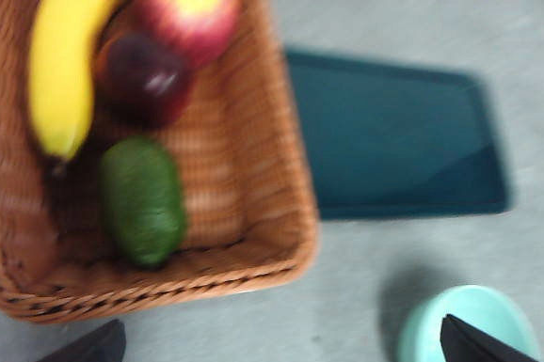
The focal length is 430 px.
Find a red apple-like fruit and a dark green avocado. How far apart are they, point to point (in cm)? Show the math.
Red apple-like fruit: at (187, 20), depth ≈ 28.4 cm
Dark green avocado: at (145, 199), depth ≈ 26.5 cm
Offset across the image ≈ 12.2 cm
Depth offset = 28.4 - 26.5 = 1.9 cm
Straight-line distance = √(offset across the image² + depth offset²) = √(12.2² + 1.9²) = 12.3 cm
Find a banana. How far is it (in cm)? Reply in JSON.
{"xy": [59, 70], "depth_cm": 26.7}
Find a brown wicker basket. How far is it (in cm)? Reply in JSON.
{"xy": [295, 211], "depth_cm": 29.5}
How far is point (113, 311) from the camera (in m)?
0.24
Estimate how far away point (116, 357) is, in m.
0.12
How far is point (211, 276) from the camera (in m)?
0.26
